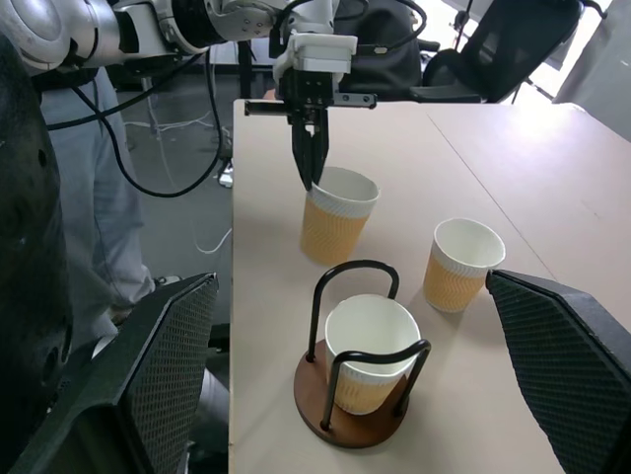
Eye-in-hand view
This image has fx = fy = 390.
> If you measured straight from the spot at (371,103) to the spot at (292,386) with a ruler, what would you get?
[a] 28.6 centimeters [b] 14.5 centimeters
[a] 28.6 centimeters
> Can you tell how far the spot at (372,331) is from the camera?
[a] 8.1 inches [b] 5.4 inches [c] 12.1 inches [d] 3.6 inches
[c] 12.1 inches
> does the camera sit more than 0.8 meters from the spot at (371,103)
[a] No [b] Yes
[a] No
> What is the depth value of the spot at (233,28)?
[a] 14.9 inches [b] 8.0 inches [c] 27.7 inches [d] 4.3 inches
[a] 14.9 inches
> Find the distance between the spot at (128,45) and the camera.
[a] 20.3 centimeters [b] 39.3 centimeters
[b] 39.3 centimeters
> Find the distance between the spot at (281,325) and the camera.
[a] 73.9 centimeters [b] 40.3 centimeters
[b] 40.3 centimeters
